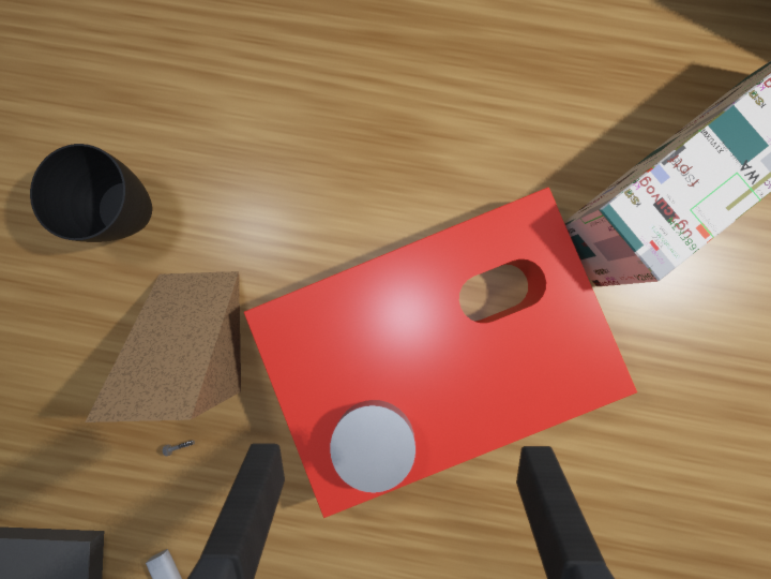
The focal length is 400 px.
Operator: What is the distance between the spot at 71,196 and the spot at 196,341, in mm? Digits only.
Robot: 129
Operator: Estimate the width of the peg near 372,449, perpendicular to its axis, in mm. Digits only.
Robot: 46
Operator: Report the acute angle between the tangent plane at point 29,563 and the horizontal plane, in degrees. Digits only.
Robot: 0
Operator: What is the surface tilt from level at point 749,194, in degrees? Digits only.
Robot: 0
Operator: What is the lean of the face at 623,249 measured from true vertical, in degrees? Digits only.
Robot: 1
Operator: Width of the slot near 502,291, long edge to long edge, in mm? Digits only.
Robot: 28
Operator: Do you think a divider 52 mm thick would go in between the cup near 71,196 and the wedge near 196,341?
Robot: no
